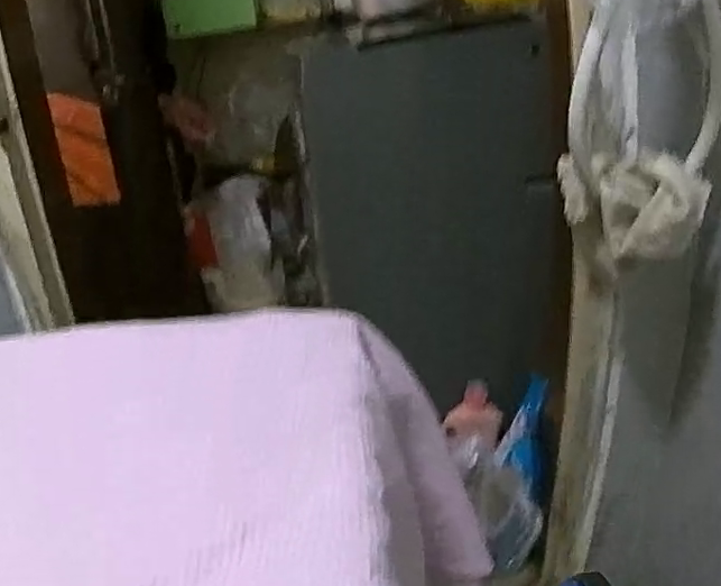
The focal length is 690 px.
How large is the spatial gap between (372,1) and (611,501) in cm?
103.1

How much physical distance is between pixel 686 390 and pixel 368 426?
0.634 metres

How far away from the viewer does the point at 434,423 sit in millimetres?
552

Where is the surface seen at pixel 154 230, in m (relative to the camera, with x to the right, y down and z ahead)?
(-0.480, -0.153, 1.571)

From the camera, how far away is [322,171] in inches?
44.74

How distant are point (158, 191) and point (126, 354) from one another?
1218mm

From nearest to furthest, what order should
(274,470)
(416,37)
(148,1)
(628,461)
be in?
(274,470), (628,461), (416,37), (148,1)

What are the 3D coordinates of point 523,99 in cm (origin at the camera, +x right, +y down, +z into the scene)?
(28.1, -33.0, 112.3)

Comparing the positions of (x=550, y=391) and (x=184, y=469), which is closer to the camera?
(x=184, y=469)

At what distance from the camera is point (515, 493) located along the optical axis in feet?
3.623

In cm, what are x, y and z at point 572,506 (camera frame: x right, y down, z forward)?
(34.1, 32.2, 101.3)

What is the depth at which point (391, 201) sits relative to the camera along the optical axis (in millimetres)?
1172

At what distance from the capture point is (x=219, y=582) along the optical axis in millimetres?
275

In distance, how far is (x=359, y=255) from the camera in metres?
1.214

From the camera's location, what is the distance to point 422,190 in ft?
3.828

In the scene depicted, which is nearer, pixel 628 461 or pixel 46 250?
pixel 46 250

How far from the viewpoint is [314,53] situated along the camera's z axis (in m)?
1.051

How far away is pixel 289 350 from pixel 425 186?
2.502ft

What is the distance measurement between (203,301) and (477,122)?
92.3 cm

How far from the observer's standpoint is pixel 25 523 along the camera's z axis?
308mm

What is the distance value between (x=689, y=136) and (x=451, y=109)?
491 millimetres

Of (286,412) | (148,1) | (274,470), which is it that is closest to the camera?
(274,470)

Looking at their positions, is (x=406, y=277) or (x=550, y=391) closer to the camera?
(x=550, y=391)
